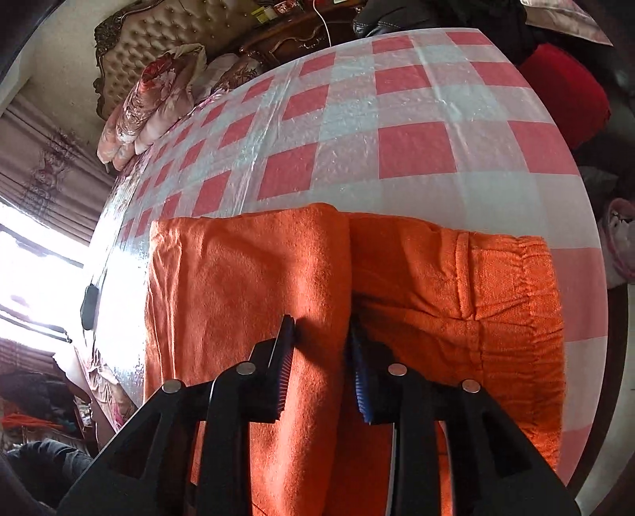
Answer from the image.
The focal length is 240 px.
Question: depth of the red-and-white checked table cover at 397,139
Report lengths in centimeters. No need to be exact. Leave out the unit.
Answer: 17

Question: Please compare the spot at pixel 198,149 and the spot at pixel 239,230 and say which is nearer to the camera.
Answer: spot at pixel 239,230

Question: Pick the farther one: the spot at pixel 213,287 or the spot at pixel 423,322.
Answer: spot at pixel 213,287

